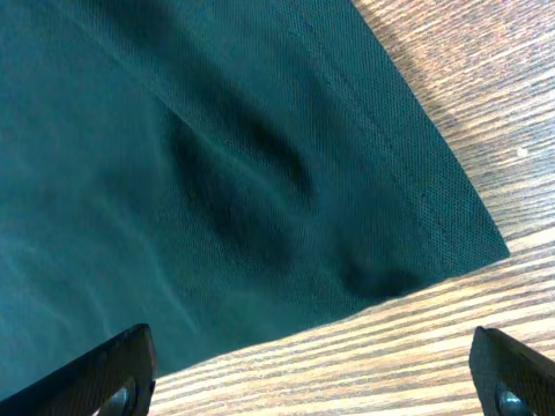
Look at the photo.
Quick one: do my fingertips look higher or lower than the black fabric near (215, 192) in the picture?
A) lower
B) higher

A) lower

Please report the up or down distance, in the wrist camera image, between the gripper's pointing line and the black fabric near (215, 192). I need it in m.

up 0.015 meters

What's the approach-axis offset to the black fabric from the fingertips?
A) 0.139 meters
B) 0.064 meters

B) 0.064 meters

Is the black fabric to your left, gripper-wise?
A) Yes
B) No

A) Yes

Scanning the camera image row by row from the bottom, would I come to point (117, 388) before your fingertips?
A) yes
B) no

A) yes

